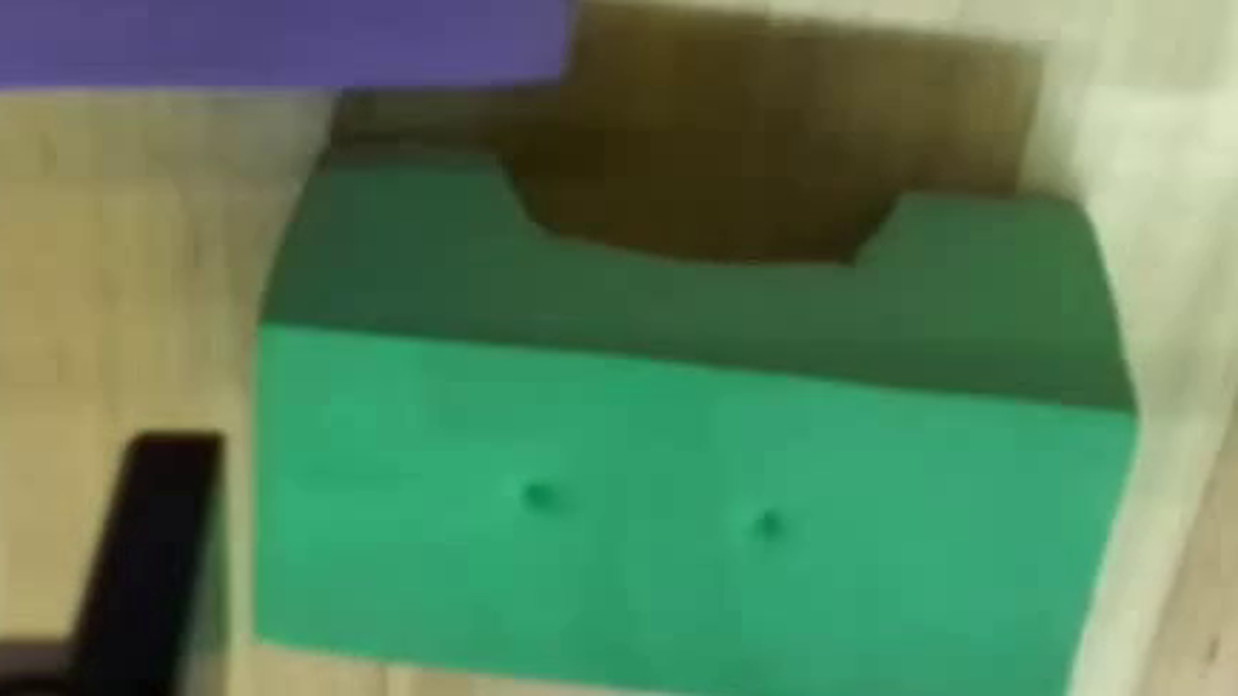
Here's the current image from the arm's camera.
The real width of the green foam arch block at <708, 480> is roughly 39 mm.
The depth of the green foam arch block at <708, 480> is 179 mm.
